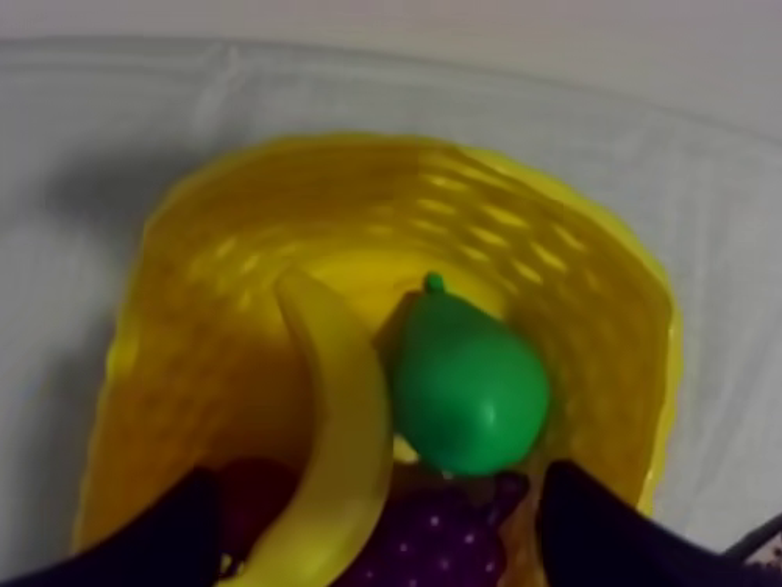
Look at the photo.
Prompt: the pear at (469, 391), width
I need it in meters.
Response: ~0.065 m

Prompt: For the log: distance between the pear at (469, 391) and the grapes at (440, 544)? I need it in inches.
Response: ~2.3 in

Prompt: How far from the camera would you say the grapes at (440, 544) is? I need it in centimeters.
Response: ~20.8 cm

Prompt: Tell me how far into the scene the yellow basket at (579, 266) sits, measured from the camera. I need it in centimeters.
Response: ~19.6 cm

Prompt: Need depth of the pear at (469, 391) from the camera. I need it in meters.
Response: ~0.216 m

